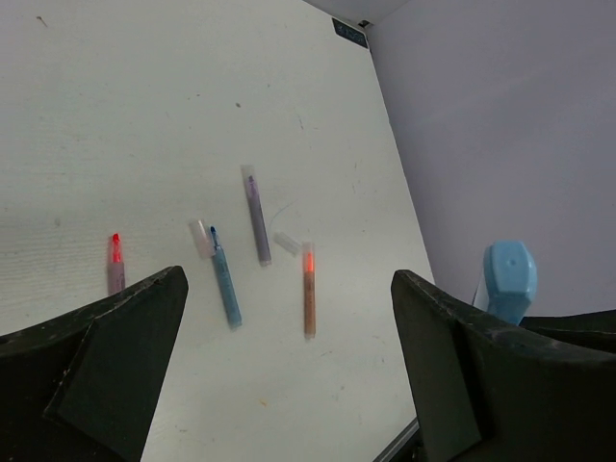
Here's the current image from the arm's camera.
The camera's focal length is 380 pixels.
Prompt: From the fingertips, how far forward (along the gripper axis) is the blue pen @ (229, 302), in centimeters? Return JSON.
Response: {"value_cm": 10.8}

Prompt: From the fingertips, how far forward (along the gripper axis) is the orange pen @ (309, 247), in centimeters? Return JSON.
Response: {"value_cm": 21.9}

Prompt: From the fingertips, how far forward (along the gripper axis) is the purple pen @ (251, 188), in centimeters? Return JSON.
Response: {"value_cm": 23.9}

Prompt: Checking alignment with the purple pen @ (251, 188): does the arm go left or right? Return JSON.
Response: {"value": "left"}

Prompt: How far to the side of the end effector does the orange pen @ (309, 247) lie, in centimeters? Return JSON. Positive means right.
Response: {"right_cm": 1.5}

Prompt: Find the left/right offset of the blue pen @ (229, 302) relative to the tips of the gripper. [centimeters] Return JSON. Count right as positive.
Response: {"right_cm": -6.8}

